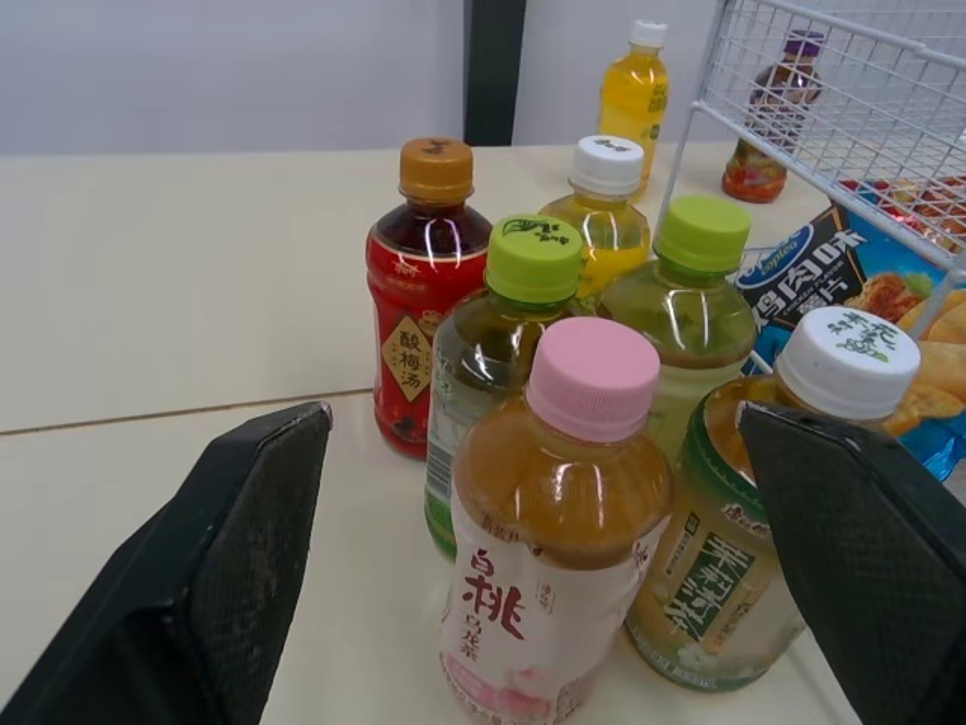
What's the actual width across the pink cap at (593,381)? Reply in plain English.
The breadth of the pink cap at (593,381) is about 29 millimeters.
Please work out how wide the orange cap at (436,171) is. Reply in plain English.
Edge to edge, the orange cap at (436,171) spans 28 millimeters.
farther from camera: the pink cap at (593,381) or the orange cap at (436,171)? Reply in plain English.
Between the pink cap at (593,381) and the orange cap at (436,171), the one lying at greater depth is the orange cap.
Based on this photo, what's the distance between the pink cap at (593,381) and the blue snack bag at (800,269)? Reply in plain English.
The real-world distance between the pink cap at (593,381) and the blue snack bag at (800,269) is approximately 248 millimeters.
